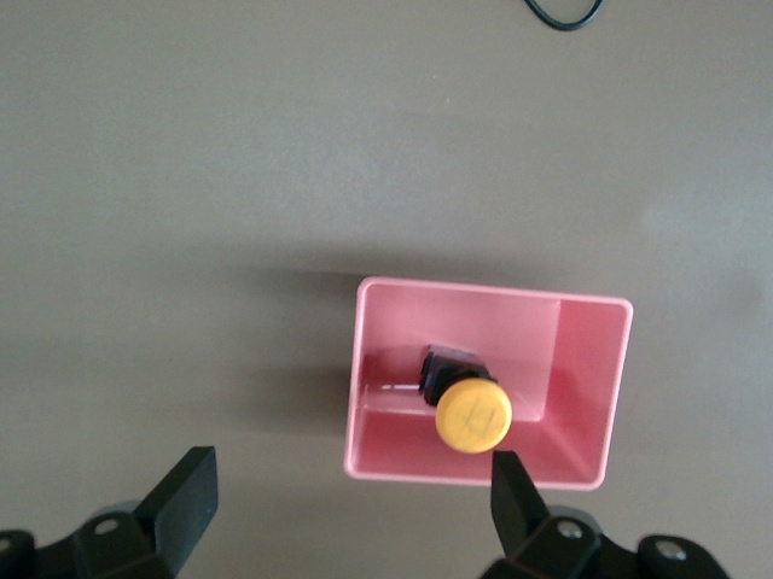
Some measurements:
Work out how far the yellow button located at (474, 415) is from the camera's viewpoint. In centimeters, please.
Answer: The range from the camera to the yellow button located at (474, 415) is 23.6 cm.
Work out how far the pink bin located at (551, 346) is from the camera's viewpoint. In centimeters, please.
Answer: The range from the camera to the pink bin located at (551, 346) is 31.8 cm.
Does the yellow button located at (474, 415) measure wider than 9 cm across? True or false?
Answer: False.
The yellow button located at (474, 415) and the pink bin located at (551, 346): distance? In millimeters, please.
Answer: The distance from the yellow button located at (474, 415) to the pink bin located at (551, 346) is 109 mm.
